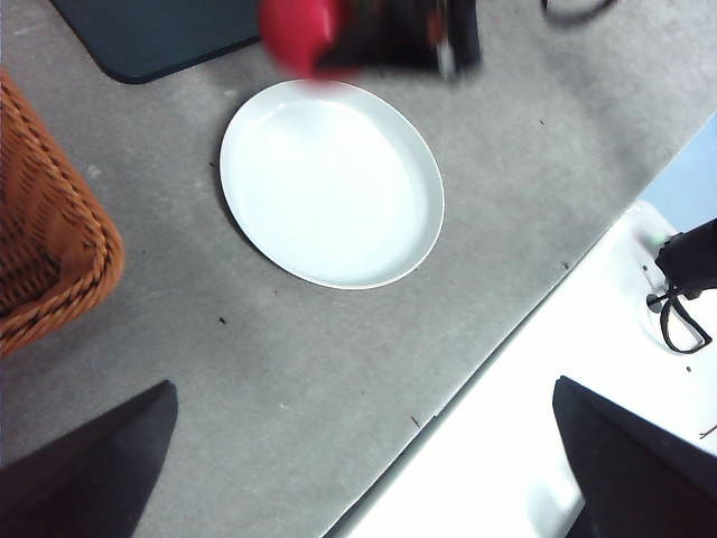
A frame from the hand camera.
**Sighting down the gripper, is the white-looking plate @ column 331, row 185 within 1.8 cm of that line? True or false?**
False.

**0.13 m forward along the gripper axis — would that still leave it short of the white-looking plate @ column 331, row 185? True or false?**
True.

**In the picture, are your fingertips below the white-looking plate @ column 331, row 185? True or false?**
True.

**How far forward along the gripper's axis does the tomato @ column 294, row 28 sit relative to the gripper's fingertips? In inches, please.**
8.2

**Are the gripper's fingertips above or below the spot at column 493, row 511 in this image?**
Above.

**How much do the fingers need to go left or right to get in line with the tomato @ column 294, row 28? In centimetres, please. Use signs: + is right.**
-4.2

